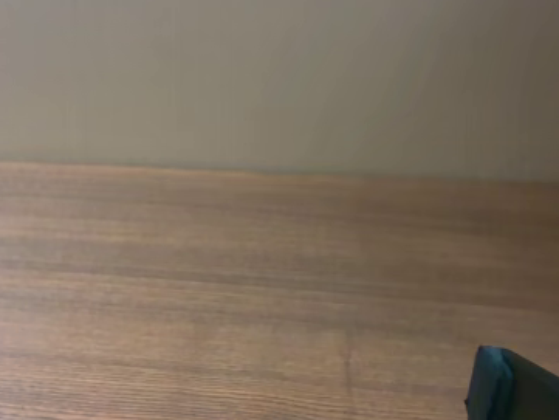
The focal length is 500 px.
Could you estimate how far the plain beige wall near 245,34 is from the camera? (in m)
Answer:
0.557 m
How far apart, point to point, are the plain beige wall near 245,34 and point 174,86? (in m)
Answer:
0.104 m
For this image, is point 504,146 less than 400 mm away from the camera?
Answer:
nope
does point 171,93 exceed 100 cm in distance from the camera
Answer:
nope
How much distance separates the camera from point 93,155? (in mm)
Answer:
624 mm
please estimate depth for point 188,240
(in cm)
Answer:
47.9 cm
